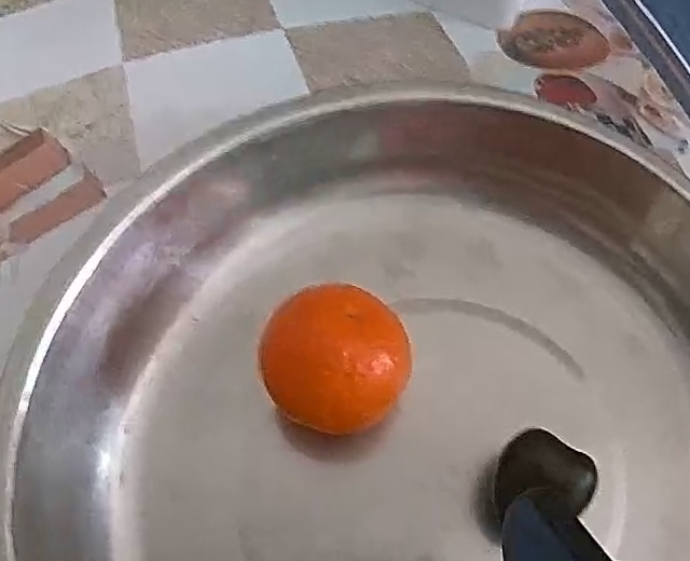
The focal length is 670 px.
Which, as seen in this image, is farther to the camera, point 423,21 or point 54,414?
point 423,21

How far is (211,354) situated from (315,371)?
4.5 cm

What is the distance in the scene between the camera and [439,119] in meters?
0.206

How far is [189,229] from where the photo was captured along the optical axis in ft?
0.637

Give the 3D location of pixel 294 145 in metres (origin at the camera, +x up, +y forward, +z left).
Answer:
(0.042, 0.200, 0.015)

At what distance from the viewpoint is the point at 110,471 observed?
172 mm

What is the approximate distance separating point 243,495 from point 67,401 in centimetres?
5.6

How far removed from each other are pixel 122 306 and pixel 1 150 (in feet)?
0.344

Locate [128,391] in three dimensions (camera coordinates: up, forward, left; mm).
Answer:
(-32, 183, 62)

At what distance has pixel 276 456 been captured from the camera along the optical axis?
18.3cm

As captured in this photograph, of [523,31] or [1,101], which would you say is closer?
[1,101]

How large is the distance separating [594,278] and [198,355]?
13.0 cm

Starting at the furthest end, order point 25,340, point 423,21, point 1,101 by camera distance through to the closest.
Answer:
point 423,21, point 1,101, point 25,340

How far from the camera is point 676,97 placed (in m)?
0.255

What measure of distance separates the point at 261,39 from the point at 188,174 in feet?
0.325

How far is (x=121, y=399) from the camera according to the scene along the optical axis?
0.592 ft

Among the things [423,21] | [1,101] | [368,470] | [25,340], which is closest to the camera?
[25,340]

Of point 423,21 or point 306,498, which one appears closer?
point 306,498

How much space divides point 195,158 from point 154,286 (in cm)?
4.0

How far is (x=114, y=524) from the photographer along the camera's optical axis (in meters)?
0.166

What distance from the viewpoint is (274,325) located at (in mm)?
171

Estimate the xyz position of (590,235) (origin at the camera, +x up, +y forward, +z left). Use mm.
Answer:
(15, 210, -82)

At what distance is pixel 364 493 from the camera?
7.06 inches
